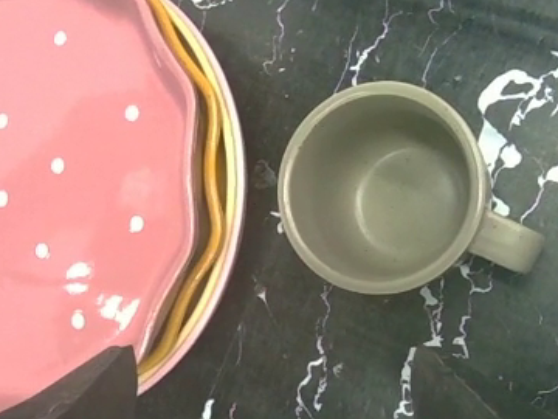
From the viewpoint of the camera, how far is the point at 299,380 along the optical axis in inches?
10.75

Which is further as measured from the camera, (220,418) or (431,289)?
(220,418)

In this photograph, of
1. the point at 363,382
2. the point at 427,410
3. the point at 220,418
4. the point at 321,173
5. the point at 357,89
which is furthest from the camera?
the point at 220,418

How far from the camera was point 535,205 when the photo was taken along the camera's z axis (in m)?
0.24

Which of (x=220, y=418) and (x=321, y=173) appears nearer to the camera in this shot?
(x=321, y=173)

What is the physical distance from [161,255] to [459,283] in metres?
0.11

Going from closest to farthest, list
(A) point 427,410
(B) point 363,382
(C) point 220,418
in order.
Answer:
(A) point 427,410 → (B) point 363,382 → (C) point 220,418

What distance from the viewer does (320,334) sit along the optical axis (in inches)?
10.67

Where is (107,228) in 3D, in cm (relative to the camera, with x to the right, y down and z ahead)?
(-6.7, 0.8, 26.3)

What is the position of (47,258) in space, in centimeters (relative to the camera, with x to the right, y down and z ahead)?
(-9.4, 2.0, 27.1)

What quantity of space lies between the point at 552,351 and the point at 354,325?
0.244ft

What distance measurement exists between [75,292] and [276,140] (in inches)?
4.07

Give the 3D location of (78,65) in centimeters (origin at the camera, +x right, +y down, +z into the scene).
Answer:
(-8.0, -5.7, 27.6)

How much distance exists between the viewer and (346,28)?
0.915 ft

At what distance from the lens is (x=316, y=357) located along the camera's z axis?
0.27 m

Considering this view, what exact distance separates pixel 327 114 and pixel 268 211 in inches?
2.94

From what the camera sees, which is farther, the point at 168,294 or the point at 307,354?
the point at 307,354

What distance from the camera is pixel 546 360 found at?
235 millimetres

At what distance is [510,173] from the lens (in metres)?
0.25

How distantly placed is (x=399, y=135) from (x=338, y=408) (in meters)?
0.11

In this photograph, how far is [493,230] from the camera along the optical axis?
7.91 inches

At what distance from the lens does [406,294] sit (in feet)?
0.85

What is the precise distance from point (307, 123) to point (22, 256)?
0.443 feet
